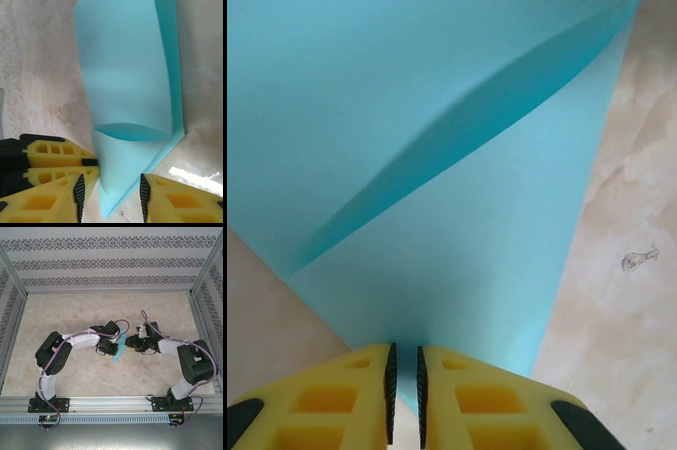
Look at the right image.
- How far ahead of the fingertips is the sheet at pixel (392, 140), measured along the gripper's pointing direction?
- 18 mm
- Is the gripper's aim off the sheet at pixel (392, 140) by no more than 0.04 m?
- No
